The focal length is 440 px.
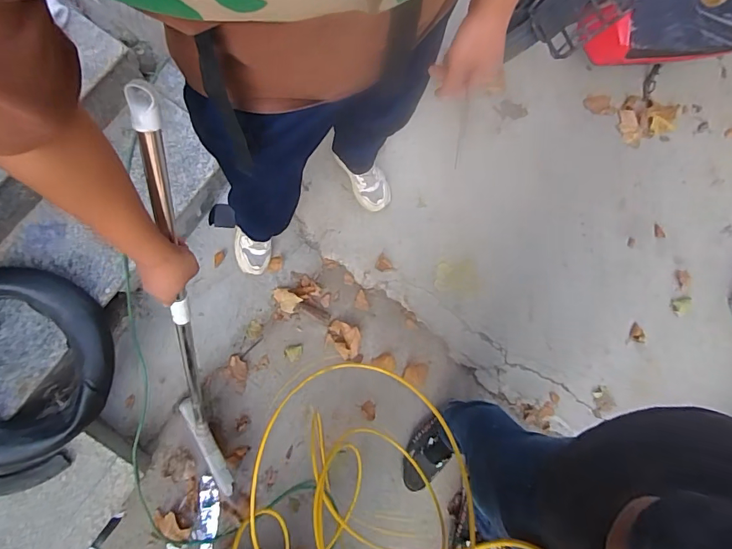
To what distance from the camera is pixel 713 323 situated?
1.490 metres

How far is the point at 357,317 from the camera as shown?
137.8cm

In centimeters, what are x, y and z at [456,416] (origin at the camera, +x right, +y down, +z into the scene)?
(20.7, 33.3, 112.8)

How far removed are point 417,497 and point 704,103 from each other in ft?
5.366

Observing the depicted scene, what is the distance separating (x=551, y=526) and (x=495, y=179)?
108.0cm

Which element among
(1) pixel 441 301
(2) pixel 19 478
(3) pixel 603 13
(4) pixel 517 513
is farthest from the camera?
(1) pixel 441 301

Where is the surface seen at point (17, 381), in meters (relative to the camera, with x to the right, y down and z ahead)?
(-0.803, 0.244, 0.962)

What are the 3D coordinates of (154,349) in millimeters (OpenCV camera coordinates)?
(-593, 206, 1202)

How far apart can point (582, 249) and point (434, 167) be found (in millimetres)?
537

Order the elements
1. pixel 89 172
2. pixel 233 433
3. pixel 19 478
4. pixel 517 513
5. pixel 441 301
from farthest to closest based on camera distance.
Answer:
pixel 441 301
pixel 233 433
pixel 19 478
pixel 517 513
pixel 89 172

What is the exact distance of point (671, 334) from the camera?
145.9cm

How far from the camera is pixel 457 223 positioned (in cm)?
143.2

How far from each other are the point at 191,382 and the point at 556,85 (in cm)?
148.3

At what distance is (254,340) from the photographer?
51.77 inches

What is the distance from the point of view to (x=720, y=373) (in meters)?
1.466

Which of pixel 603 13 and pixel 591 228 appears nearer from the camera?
pixel 603 13

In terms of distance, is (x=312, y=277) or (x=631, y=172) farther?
(x=631, y=172)

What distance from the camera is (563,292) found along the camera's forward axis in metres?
1.467

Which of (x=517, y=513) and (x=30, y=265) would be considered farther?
(x=30, y=265)

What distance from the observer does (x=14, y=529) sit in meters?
0.998

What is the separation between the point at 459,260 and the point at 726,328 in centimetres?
83.8

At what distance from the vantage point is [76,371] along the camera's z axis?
3.352 ft

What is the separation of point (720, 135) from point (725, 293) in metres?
0.557
